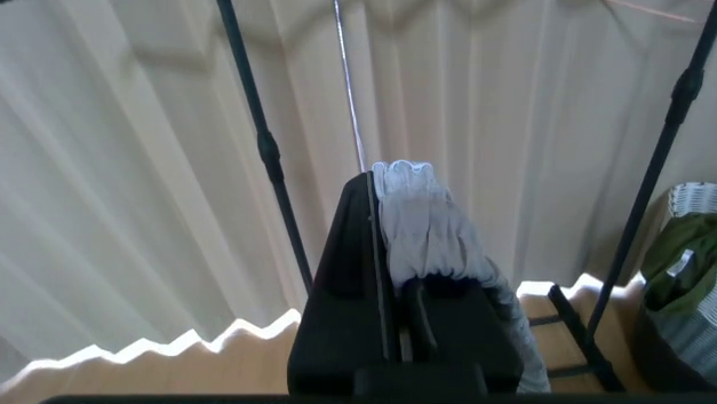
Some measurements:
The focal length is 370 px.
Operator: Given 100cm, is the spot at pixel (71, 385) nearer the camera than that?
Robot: no
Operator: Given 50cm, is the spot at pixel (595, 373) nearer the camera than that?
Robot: no
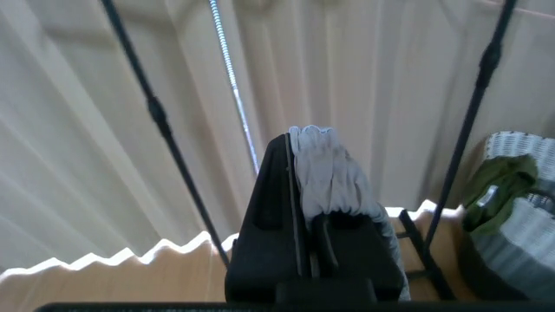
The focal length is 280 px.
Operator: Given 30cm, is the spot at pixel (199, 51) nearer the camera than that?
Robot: no
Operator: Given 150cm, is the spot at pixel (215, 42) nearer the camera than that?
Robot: yes
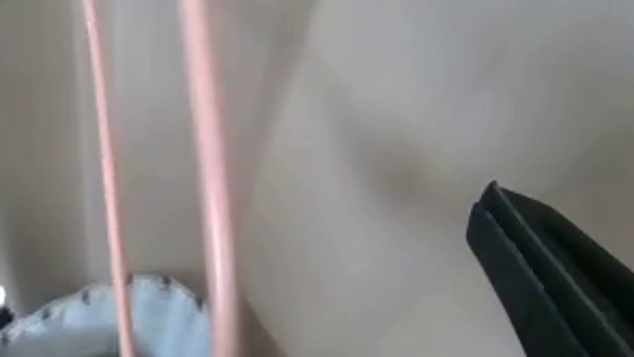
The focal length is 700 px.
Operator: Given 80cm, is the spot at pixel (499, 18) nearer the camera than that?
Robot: yes
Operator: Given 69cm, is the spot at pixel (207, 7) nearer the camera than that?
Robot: yes
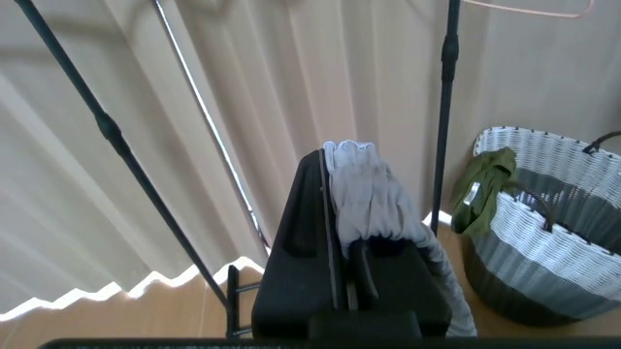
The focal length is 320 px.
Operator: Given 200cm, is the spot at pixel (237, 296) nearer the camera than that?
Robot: yes
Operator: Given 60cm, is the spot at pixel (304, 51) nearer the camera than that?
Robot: no
